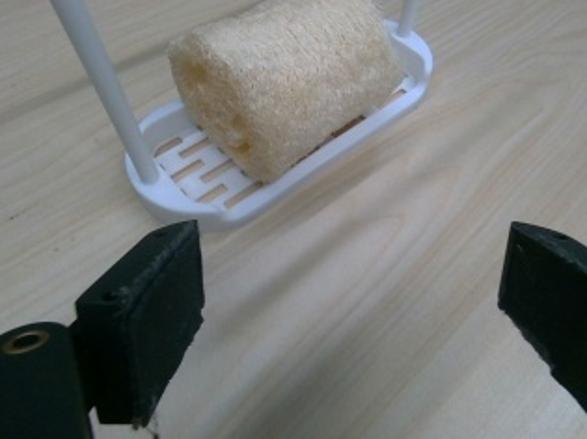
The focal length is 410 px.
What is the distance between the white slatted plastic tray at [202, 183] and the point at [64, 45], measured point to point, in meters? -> 0.130
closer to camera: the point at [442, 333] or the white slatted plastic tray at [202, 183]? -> point at [442, 333]
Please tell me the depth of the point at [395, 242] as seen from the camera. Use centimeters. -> 17.1
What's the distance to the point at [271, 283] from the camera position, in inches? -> 6.4
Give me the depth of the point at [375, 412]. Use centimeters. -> 13.7
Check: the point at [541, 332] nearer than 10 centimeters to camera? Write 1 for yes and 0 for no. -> 1
